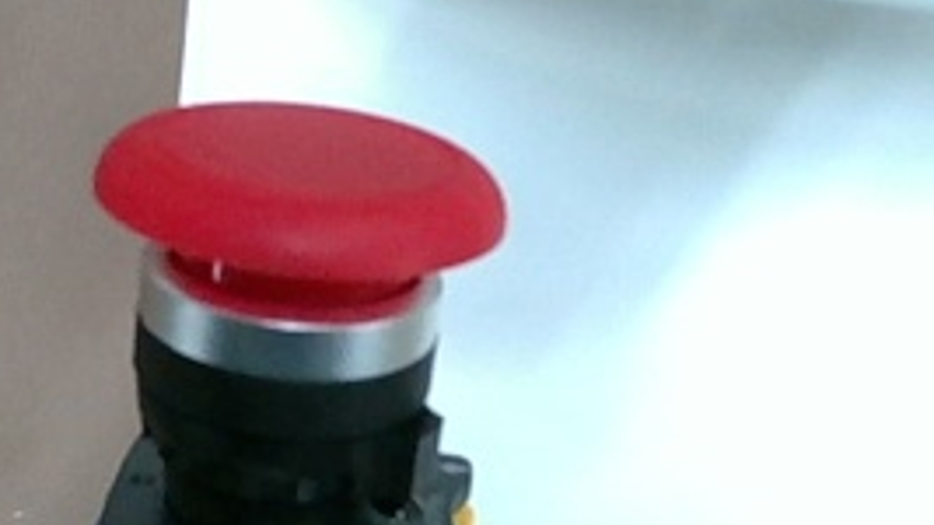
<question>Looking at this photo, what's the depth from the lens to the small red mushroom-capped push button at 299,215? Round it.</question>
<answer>From where the picture was taken, the small red mushroom-capped push button at 299,215 is about 13 centimetres away.</answer>
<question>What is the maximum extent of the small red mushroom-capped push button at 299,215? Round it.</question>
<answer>Lengthwise, the small red mushroom-capped push button at 299,215 comes in at around 4 centimetres.</answer>
